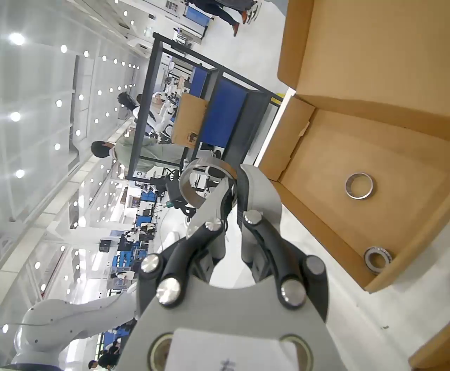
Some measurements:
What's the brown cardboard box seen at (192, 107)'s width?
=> 16.4cm
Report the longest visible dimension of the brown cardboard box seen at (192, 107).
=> 31.1cm
